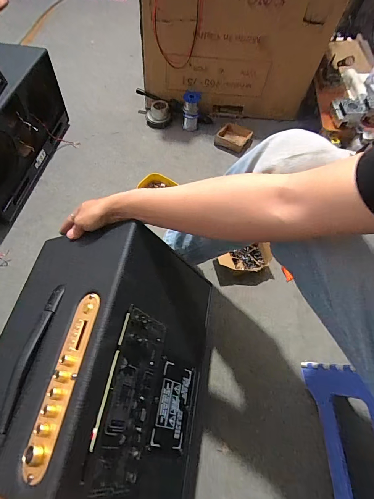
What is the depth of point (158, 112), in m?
1.107
